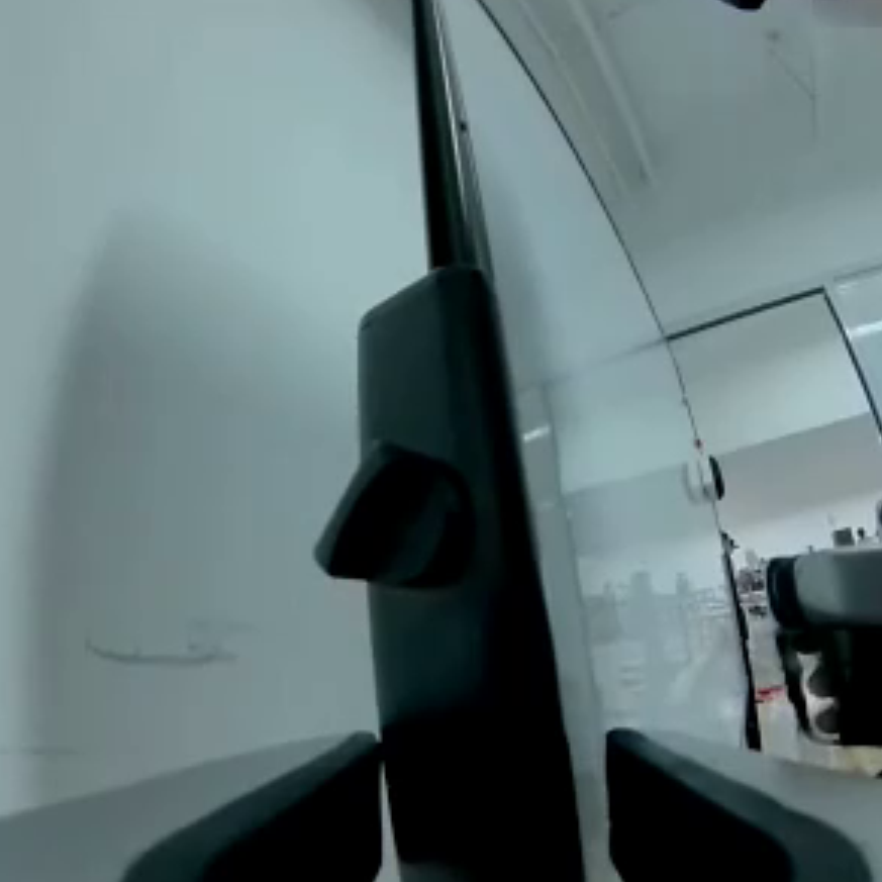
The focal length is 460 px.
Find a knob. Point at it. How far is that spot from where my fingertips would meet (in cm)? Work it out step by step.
Where the fingertips would meet: at (526, 717), depth ≈ 11.0 cm
Knob: at (395, 522), depth ≈ 9.4 cm
Ahead = object depth − fingertip depth = 9.4 − 11.0 = -1.6 cm
Right of the fingertips ≈ -2.9 cm
Down from the fingertips ≈ -5.0 cm
Total distance = √(ahead² + right² + down²) = √((-1.6)² + (-2.9)² + (-5.0)²) = 6.0 cm
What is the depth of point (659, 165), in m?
2.02
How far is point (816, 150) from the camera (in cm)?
161.8
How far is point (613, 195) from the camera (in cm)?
203.9
